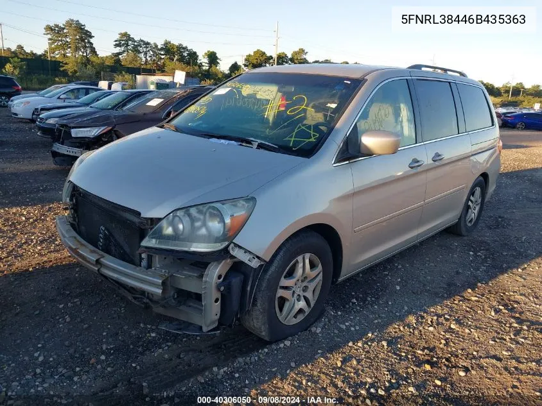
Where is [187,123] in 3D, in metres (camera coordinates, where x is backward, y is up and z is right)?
(-3.96, 0.71, -0.75)

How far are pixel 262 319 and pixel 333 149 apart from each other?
4.23 feet

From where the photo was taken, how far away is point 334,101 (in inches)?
138

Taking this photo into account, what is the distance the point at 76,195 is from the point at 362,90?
2356 mm

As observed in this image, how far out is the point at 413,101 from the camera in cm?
412

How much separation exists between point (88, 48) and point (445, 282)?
85138 millimetres

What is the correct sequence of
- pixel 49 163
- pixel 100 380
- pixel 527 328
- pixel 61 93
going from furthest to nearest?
pixel 61 93, pixel 49 163, pixel 527 328, pixel 100 380

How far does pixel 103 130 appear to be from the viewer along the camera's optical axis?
7361mm

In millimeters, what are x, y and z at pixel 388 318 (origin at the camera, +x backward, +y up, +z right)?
(-3602, -943, 956)

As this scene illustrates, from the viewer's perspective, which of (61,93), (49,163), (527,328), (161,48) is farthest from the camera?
(161,48)

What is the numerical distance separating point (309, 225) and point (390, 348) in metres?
1.10

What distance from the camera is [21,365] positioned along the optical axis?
2.74 m

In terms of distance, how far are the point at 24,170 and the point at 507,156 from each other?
13.3 meters

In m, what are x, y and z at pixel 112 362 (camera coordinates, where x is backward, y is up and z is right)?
(-2.83, -1.02, -1.01)

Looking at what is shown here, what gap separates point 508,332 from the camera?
353cm

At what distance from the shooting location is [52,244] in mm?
4592

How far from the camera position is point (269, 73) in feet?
13.8

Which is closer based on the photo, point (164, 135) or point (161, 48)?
point (164, 135)

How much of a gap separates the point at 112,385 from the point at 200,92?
7.07 m

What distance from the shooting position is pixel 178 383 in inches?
105

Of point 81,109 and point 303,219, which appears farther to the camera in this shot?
point 81,109

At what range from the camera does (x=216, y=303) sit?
2.54 m

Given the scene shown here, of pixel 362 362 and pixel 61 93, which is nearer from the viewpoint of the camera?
pixel 362 362
